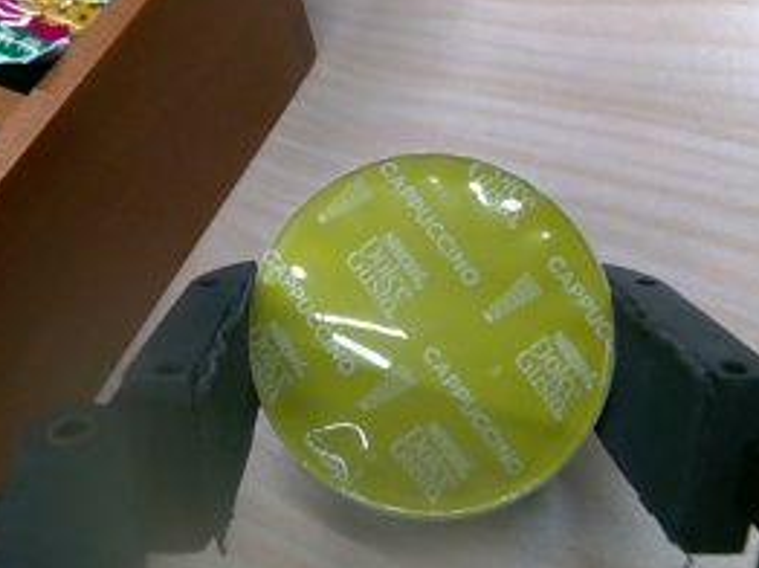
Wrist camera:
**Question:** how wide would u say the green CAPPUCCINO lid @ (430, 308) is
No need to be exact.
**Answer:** Something like 5 cm.

